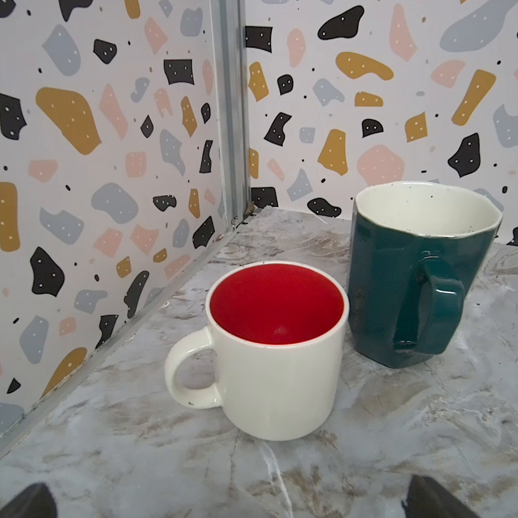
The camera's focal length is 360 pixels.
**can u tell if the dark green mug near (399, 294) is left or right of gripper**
Right.

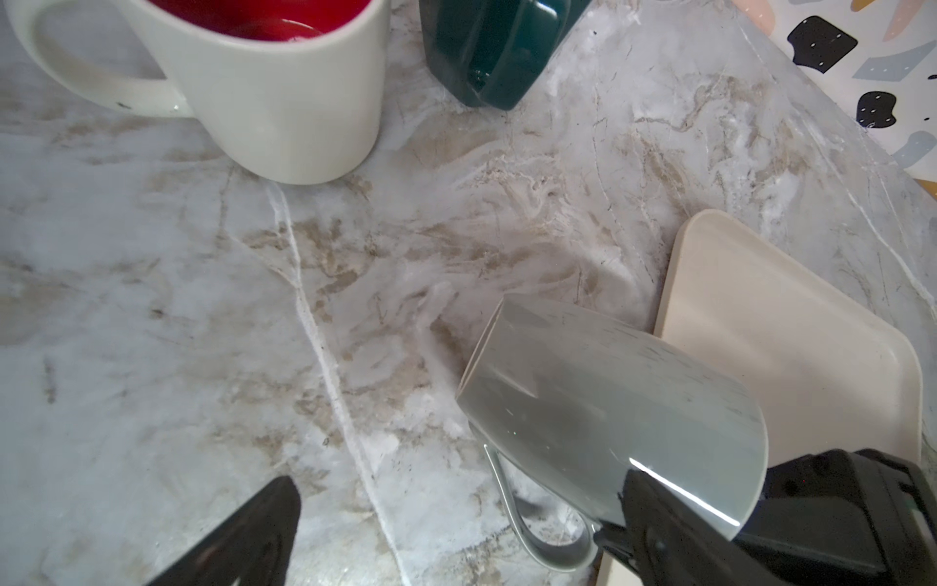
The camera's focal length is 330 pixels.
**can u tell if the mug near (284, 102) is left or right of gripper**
Left.

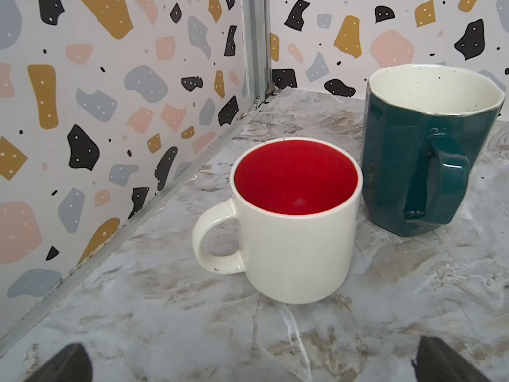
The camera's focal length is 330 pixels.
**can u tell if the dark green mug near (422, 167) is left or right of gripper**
Right.

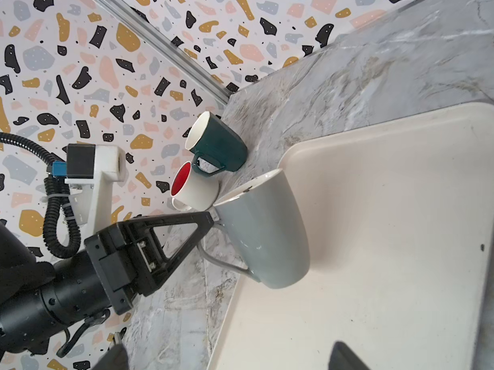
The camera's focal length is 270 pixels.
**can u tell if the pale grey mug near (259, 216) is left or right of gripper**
Right.

